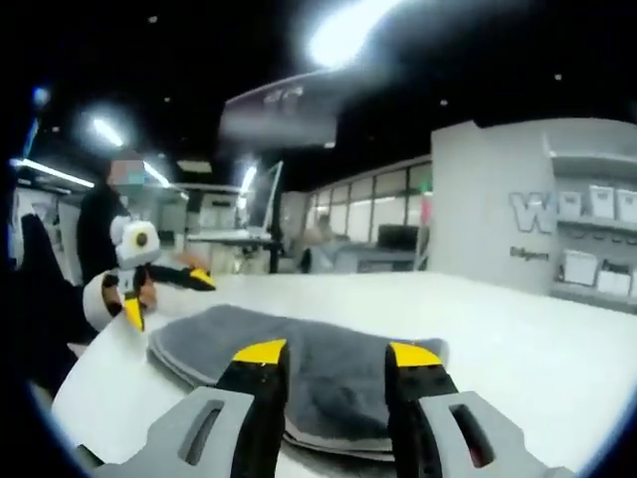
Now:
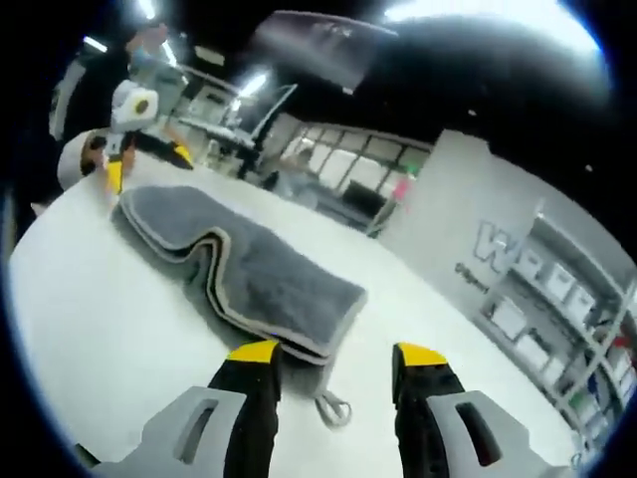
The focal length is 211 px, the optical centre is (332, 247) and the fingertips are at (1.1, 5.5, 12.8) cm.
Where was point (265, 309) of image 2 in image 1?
[339, 421]
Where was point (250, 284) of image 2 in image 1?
[315, 397]
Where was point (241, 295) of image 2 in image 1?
[308, 413]
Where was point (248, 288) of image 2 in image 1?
[314, 402]
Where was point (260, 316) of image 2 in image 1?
[336, 430]
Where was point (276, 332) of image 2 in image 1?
[360, 446]
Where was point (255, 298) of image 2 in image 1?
[325, 412]
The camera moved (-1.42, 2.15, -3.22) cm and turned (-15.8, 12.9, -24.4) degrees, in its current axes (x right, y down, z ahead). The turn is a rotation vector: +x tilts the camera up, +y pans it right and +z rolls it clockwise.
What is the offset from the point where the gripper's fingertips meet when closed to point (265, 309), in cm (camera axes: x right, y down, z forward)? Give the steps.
In image 1: (339, 421)
Lens distortion: too large to triangulate
Depth ≈ 16.4 cm
Right of the camera ≈ -5.6 cm
Down from the camera ≈ 5.1 cm
Offset = (right, down, depth) − fingertips = (-5.6, 5.1, 16.4) − (1.1, 5.5, 12.8) = (-6.7, -0.4, 3.6) cm
Between the fingers? no
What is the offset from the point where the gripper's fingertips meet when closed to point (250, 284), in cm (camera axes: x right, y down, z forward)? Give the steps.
In image 1: (315, 397)
Lens distortion: too large to triangulate
Depth ≈ 18.2 cm
Right of the camera ≈ -7.6 cm
Down from the camera ≈ 3.3 cm
Offset = (right, down, depth) − fingertips = (-7.6, 3.3, 18.2) − (1.1, 5.5, 12.8) = (-8.7, -2.2, 5.4) cm
Between the fingers? no
